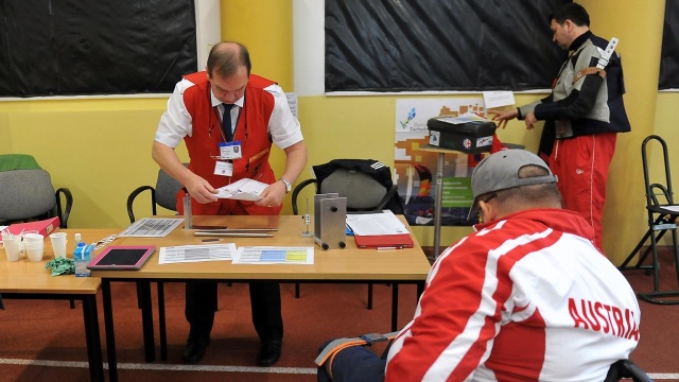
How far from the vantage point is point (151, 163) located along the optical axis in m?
3.89

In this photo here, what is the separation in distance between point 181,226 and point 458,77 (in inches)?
93.1

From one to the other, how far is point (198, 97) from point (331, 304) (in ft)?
5.18

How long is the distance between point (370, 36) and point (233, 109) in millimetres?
1721

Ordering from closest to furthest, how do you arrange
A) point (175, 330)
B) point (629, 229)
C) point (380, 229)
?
point (380, 229) < point (175, 330) < point (629, 229)

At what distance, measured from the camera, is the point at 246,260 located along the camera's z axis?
1.90 metres

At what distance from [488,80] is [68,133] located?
3.13 m

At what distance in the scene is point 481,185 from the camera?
124 cm

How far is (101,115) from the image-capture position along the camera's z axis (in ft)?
12.5

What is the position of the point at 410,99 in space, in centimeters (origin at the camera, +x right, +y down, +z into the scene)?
(52, -67, 381)

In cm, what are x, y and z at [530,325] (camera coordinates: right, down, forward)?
(37, 26, 101)

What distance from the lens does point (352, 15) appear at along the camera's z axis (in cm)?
373

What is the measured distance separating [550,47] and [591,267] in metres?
3.12

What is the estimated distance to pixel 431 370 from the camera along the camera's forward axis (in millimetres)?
1002

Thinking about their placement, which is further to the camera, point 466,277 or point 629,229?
point 629,229

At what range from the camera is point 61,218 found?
11.6 feet

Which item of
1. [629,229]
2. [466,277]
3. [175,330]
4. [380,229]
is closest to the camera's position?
[466,277]

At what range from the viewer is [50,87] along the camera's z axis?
3.85 metres

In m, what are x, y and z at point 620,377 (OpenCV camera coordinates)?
(0.62, 0.41, 1.15)

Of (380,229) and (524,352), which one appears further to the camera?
(380,229)

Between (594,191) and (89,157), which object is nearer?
(594,191)

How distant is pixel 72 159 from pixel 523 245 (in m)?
3.74

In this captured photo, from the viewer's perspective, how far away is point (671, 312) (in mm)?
3092
